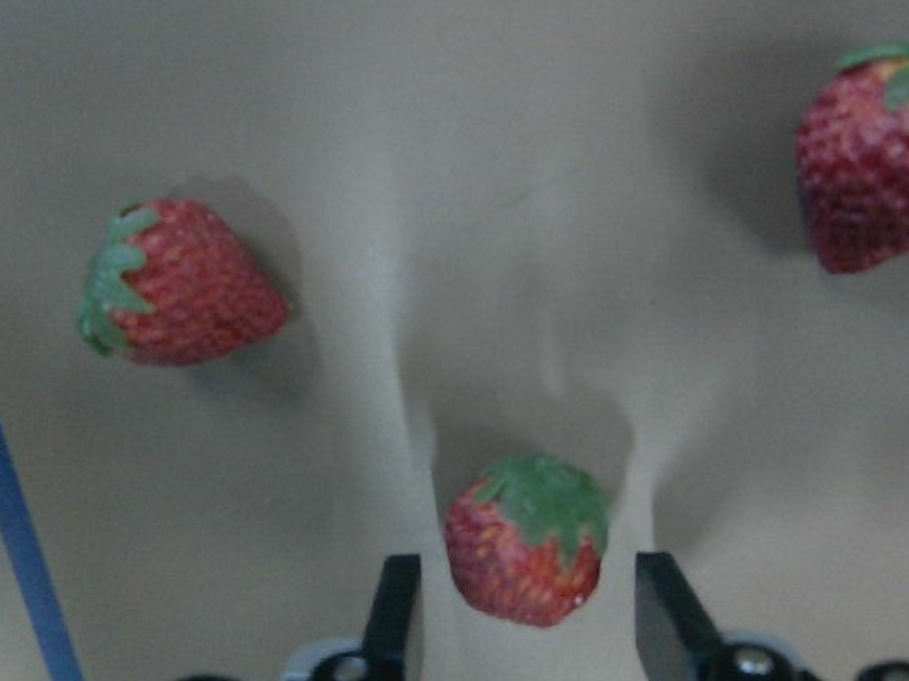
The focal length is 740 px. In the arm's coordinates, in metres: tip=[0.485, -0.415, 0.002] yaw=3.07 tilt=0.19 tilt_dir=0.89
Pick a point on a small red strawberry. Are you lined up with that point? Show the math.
Small red strawberry: pixel (890, 135)
Spot straight below the gripper: (528, 585)
Offset right in the image ≈ 0.054 m
Offset up in the image ≈ 0.096 m
Image right, in the arm's axes = (cos(yaw), sin(yaw)) = (cos(3.07), sin(3.07)) = (-0.997, 0.072)
Image up, in the arm's axes = (-sin(yaw), cos(yaw)) = (-0.072, -0.997)
Move = offset right × image right + offset up × image up = 0.054 × (-0.997, 0.072) + 0.096 × (-0.072, -0.997) = (-0.061, -0.092) m
Goal = tip + move = (0.485, -0.415) + (-0.061, -0.092) = (0.424, -0.507) m
Distance to move = √((-0.061)² + (-0.092)²) = 0.110 m
Lined up (within 0.02 m)? 0.110 ≥ 0.02, so no
